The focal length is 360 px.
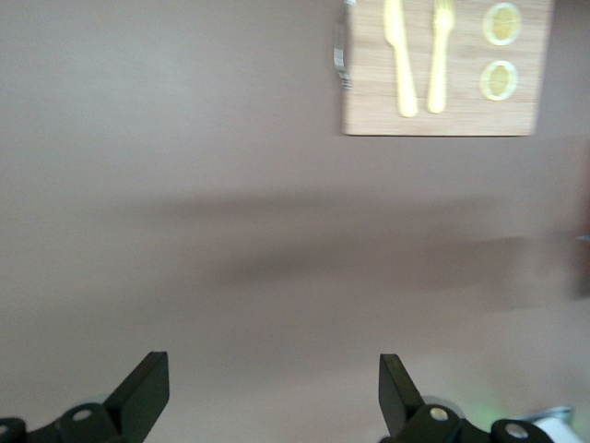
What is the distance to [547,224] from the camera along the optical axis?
2.187 feet

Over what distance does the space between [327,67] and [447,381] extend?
61.7 cm

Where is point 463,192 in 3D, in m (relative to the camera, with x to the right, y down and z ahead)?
(0.278, -0.055, 0.598)

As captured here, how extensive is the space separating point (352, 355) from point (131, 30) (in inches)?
22.83

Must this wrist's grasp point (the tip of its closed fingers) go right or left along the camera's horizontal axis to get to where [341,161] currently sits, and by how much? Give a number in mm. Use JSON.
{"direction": "right", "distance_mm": 75}

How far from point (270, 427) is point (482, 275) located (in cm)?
46.7

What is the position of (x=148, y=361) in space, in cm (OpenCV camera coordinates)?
(-5.9, 5.3, 14.0)

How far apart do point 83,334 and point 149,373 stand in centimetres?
44.5

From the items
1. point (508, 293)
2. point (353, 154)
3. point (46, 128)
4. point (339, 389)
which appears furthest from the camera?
point (508, 293)

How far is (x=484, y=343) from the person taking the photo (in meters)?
0.70

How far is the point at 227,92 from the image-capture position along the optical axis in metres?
0.47

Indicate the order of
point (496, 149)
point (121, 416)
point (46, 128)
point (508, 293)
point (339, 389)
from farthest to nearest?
point (508, 293), point (339, 389), point (496, 149), point (46, 128), point (121, 416)

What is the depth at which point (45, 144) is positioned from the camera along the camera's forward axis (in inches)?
16.73

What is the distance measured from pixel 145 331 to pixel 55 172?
245 millimetres

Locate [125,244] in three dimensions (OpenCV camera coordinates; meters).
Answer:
(-0.231, 0.025, 0.477)

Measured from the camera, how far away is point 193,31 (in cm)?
43.7

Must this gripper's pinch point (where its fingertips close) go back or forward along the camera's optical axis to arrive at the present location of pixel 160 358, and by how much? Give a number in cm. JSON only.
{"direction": "back", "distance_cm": 2.3}

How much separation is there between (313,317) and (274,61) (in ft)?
1.27

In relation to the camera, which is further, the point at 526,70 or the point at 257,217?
the point at 526,70

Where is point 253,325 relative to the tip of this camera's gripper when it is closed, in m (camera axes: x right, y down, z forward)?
(-0.058, 0.094, 0.394)

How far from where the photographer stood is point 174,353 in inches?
21.01

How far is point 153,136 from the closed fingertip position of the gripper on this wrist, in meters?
0.38

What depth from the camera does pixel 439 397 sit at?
0.70 m

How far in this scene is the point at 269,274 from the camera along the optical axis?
1.784ft

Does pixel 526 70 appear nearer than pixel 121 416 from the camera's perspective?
No

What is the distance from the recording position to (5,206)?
43.0 centimetres

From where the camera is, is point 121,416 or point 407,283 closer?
point 121,416
